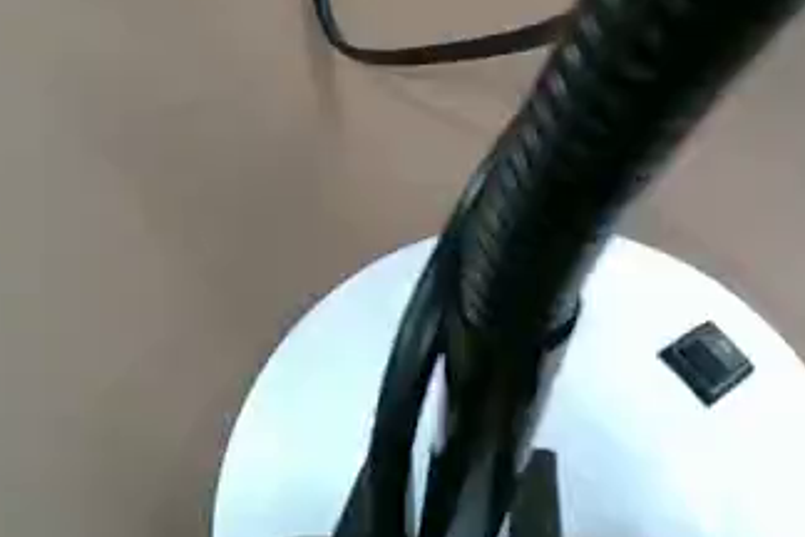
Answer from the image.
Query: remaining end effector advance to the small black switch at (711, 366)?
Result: approximately 7.2 cm
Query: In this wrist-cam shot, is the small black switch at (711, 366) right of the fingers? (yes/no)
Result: yes
